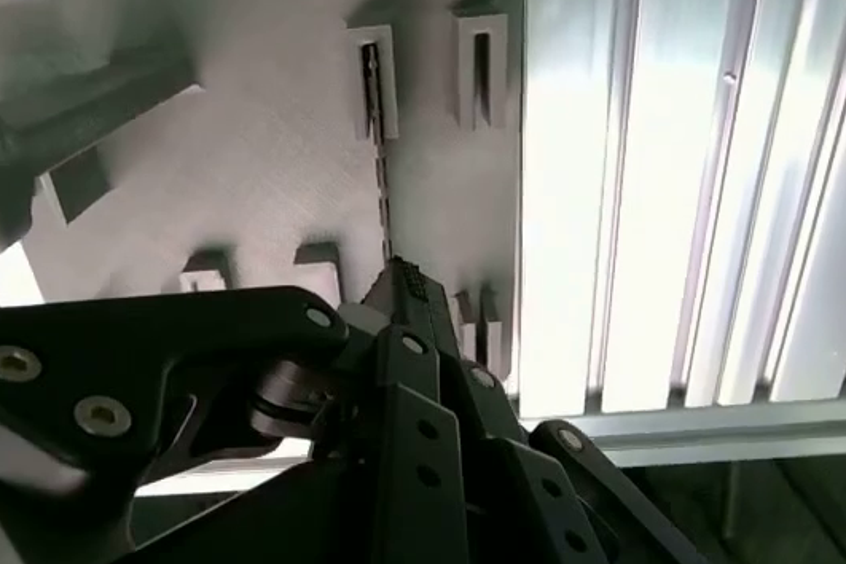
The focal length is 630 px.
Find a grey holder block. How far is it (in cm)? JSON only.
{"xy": [480, 34], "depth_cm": 20.0}
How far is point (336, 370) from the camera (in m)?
0.113
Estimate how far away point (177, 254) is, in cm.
26.5
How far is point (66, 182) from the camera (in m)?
0.220
